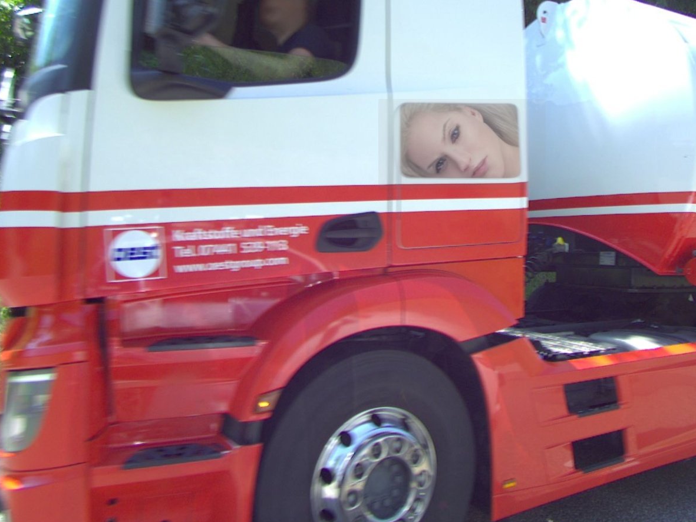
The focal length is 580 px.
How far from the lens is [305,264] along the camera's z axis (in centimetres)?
235

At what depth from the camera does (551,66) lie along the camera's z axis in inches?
113

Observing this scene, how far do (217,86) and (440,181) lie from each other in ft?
3.39

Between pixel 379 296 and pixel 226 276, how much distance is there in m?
0.78

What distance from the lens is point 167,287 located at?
2.76 meters

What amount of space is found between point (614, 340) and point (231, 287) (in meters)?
2.28

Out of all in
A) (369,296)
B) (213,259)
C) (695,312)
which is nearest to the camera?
(213,259)

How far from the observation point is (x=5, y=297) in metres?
5.84

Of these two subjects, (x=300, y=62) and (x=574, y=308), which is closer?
(x=300, y=62)

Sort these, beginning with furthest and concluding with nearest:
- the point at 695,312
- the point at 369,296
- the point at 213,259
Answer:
the point at 695,312 > the point at 369,296 > the point at 213,259

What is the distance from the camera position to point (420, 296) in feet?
8.63

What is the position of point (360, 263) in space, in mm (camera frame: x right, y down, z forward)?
(57, 7, 2436)

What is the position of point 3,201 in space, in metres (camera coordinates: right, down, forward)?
(-3.93, -0.65, 6.69)

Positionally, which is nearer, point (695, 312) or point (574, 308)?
point (574, 308)

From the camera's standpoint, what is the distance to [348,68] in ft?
7.40

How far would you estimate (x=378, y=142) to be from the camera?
2.46 m

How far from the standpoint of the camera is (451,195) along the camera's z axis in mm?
2608

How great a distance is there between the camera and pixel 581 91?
9.74 feet

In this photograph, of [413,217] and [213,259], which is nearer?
[213,259]

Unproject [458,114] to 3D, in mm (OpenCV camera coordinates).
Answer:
(505, -639, 2610)

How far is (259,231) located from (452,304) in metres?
0.89

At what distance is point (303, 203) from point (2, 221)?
5617 mm

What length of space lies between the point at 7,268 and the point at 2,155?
208 centimetres
